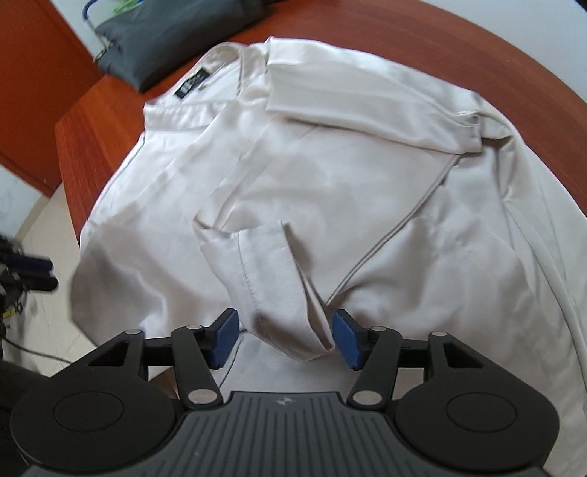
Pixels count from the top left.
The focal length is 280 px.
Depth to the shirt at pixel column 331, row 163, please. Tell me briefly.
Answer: Somewhere near 27.3 centimetres.
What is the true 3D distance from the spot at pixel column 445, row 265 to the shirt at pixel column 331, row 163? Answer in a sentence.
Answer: My estimate is 14.4 centimetres.
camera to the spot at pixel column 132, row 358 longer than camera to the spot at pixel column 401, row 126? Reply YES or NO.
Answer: NO
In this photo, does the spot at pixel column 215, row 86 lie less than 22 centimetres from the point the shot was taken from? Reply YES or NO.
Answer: NO
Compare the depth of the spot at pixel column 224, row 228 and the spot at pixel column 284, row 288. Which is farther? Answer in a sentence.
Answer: It would be the spot at pixel column 224, row 228.
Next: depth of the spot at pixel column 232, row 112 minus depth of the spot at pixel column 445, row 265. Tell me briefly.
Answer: Roughly 10.8 centimetres.
